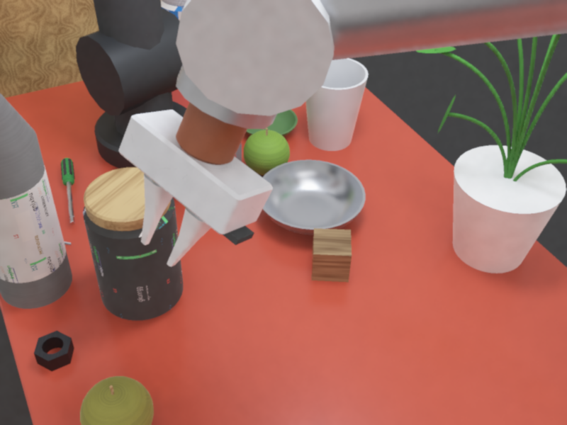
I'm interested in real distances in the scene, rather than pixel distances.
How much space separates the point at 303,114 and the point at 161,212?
50.2cm

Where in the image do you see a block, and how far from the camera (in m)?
(331, 255), 0.748 m

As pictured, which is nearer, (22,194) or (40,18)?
(22,194)

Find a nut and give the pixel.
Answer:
(50,344)

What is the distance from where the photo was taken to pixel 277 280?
774 mm

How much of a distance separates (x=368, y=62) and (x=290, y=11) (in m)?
2.05

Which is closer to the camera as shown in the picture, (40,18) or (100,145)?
(100,145)

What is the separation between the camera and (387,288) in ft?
2.52

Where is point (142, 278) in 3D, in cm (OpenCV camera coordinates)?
(-13.7, 6.4, 68.1)

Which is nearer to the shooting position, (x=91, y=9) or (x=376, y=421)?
(x=376, y=421)

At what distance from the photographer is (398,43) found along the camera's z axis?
0.43 metres

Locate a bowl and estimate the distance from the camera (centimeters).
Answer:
(312, 196), 87.7 centimeters

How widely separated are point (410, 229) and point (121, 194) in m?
0.36

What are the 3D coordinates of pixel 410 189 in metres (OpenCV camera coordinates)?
(0.163, -0.030, 0.899)

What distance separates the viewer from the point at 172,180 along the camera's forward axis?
51.4 cm

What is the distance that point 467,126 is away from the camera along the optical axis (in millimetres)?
2127

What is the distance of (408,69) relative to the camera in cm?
237.5

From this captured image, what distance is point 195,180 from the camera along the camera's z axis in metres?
0.50

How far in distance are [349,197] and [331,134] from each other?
0.11 m

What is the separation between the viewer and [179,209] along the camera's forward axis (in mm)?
859

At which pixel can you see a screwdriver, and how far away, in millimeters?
(69, 182), 877 millimeters
